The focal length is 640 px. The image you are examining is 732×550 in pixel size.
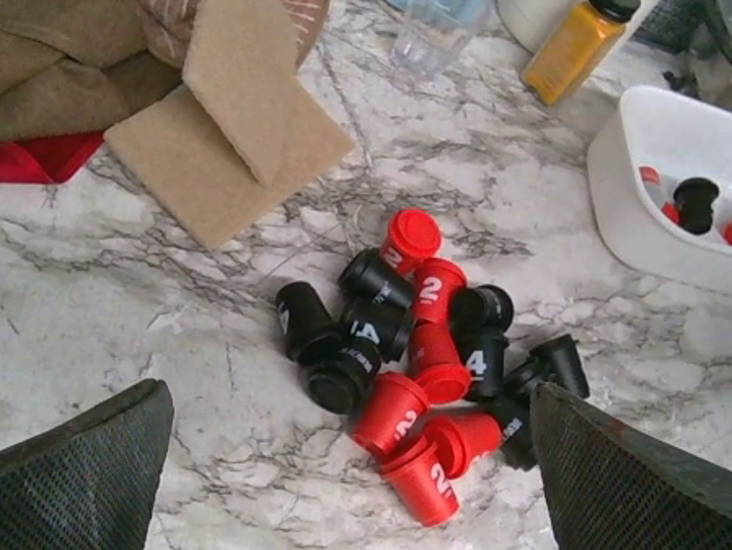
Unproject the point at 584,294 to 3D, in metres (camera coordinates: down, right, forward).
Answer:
(0.016, 0.168, 0.492)

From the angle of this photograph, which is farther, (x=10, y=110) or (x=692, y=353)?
(x=692, y=353)

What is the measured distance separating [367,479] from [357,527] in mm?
28

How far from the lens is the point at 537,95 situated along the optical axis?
0.599 metres

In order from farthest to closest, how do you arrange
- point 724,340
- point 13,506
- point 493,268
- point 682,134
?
point 682,134, point 724,340, point 493,268, point 13,506

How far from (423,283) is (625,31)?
13.53 inches

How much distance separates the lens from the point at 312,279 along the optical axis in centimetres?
41.1

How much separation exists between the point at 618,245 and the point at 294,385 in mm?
295

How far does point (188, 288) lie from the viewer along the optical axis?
37.7 centimetres

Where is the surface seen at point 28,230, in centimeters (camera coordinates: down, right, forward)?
(-2.5, -19.2, 36.0)

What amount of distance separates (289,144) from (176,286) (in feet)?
0.435

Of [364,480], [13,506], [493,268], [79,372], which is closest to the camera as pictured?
[13,506]

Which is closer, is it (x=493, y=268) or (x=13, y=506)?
(x=13, y=506)

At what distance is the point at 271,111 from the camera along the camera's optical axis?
1.390 feet

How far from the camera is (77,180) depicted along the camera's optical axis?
1.272 ft

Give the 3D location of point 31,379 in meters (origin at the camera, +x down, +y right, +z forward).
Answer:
(0.054, -0.172, 0.320)

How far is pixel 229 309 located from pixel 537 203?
0.275m

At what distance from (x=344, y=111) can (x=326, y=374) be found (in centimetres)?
23.7

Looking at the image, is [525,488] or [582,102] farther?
[582,102]

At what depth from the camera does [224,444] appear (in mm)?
337

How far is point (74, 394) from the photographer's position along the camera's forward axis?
1.063ft

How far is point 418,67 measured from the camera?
1.801 ft

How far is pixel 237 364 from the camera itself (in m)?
0.363
